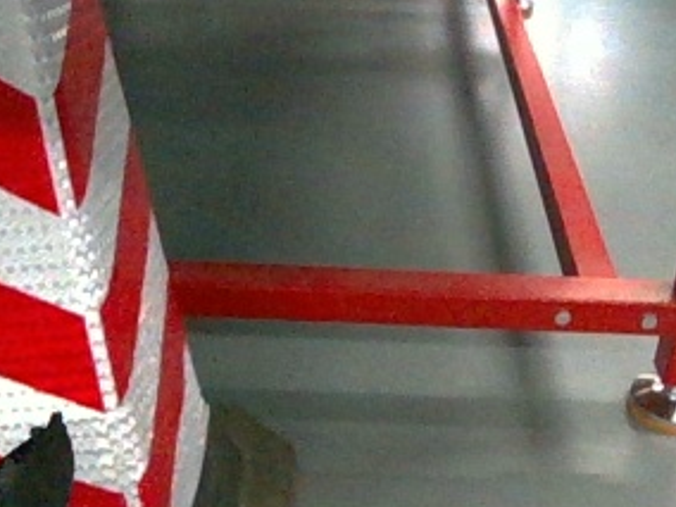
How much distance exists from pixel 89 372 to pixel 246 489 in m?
0.29

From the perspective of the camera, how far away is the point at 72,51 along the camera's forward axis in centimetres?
53.6

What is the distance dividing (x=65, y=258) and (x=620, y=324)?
546 mm

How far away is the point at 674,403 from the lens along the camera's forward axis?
93.6cm

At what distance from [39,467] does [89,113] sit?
19.16 inches

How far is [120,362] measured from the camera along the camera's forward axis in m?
0.59

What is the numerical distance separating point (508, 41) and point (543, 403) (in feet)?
2.23

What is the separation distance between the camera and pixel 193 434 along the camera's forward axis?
74.3 centimetres

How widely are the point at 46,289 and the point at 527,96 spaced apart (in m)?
0.86

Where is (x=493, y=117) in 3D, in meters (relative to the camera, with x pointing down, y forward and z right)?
(-0.225, 1.583, 0.259)

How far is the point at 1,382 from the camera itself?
575 millimetres

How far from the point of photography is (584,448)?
92.4 centimetres

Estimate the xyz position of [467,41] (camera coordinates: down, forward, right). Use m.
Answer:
(-0.427, 1.923, 0.262)

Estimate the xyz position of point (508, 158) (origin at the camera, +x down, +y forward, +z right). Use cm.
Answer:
(-14.4, 144.2, 25.7)

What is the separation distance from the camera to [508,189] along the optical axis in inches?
53.26

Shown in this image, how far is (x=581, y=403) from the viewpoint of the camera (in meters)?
0.98

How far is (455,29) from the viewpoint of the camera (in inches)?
78.14
